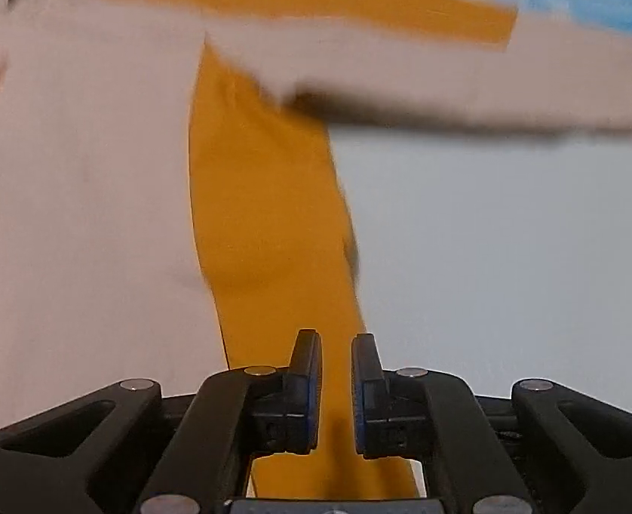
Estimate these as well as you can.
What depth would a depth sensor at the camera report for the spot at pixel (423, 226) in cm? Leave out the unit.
31.0
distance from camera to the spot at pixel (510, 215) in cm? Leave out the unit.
31.5
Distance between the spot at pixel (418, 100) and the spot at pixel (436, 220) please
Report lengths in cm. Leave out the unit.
9.6
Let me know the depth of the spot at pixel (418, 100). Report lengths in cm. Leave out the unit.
36.1
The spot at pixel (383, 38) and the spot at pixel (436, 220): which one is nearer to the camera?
spot at pixel (436, 220)
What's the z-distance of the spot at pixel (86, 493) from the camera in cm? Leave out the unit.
5.9
